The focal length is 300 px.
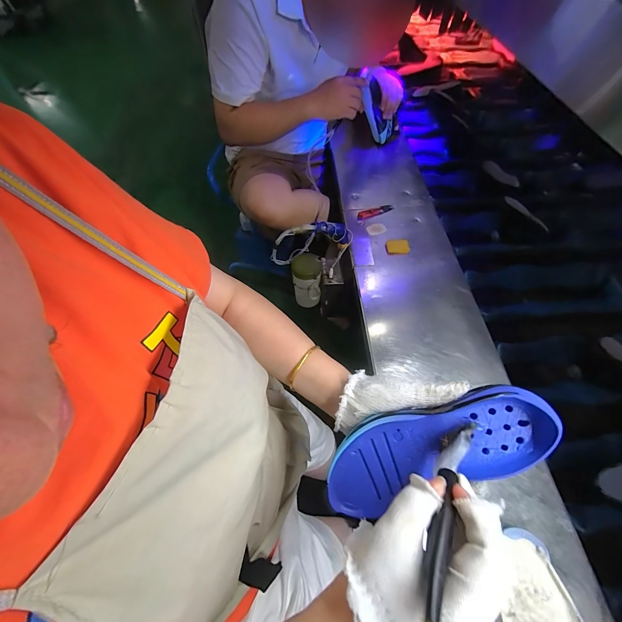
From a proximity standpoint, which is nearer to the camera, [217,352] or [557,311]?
[217,352]

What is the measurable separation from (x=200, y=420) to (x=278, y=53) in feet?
2.996

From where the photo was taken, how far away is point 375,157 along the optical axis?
2.933 feet

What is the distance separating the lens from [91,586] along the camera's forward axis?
14.5cm

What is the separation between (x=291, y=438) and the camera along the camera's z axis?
0.430 m

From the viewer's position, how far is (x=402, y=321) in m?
0.610

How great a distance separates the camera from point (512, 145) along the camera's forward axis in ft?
3.450

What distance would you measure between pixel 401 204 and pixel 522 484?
2.141 feet

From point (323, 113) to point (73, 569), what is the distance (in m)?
0.851

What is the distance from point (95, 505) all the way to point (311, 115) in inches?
32.59

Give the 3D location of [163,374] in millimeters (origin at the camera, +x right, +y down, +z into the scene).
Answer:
(-110, 47, 222)

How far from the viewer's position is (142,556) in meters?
0.166

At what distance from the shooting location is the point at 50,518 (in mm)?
138

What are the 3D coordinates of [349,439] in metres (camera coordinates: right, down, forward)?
(0.039, 0.131, 0.304)

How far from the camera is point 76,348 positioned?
170 millimetres

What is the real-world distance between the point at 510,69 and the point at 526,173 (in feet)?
2.255

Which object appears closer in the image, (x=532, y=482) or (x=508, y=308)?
(x=532, y=482)

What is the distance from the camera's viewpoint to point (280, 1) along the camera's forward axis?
2.253 ft

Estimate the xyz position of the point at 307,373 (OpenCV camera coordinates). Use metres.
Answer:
(-0.004, 0.074, 0.349)

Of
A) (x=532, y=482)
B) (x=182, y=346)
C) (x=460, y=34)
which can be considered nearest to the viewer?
(x=182, y=346)

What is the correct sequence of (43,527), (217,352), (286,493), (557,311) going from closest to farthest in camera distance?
(43,527)
(217,352)
(286,493)
(557,311)

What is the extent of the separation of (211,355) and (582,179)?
4.021ft

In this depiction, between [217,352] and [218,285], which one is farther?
[218,285]
